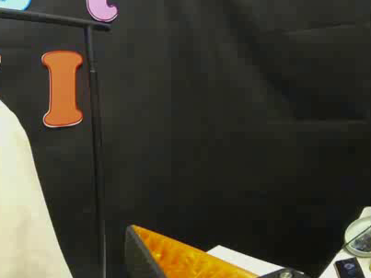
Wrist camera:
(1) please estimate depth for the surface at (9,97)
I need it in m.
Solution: 0.856 meters
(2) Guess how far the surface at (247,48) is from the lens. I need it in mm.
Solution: 1261 millimeters
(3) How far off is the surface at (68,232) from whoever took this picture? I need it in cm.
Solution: 113.8 centimeters
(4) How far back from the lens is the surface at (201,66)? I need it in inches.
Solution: 55.7 inches
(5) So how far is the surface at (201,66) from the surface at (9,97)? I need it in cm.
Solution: 91.7 centimeters
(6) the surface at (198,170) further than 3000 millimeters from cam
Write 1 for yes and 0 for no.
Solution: 0
